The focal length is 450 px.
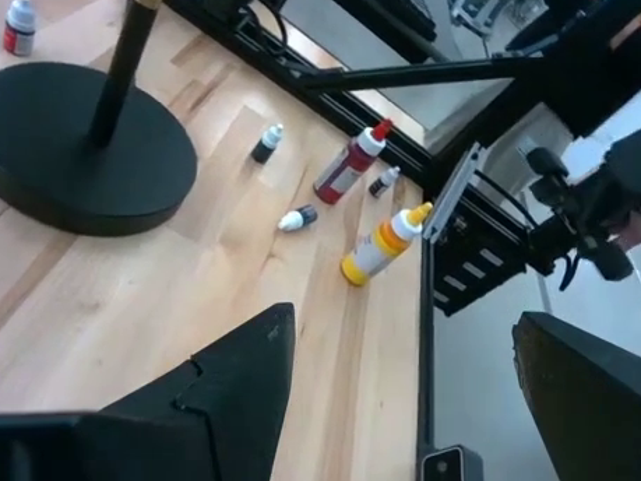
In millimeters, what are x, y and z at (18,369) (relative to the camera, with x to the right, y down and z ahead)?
(-171, 74, 274)

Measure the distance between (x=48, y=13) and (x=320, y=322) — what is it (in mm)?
381

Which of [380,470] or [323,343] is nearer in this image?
[380,470]

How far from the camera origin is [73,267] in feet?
1.060

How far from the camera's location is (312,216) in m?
0.465

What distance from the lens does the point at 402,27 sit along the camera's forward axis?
88.5cm

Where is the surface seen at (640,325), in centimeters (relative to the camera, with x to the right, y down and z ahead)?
(252.5, 66.9, 329.6)

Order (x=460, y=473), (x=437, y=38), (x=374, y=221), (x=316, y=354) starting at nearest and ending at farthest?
(x=460, y=473) < (x=316, y=354) < (x=374, y=221) < (x=437, y=38)

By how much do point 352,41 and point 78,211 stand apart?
30.51 inches

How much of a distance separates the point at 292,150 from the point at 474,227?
32.9 centimetres

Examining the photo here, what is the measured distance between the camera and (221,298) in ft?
1.222

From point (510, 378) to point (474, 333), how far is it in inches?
10.28

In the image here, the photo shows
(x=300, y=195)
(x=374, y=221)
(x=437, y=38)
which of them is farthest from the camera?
(x=437, y=38)

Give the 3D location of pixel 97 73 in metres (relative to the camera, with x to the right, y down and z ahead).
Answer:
(-0.185, -0.139, 0.399)

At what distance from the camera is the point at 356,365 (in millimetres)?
408

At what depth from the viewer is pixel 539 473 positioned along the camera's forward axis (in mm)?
1743

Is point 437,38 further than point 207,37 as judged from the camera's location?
Yes

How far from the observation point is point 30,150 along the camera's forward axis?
32.5cm

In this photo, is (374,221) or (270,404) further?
(374,221)

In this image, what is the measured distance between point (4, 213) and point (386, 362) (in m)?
0.322

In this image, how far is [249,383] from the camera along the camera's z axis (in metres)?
0.074

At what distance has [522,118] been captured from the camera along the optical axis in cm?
57.0

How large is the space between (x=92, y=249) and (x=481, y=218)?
0.542m
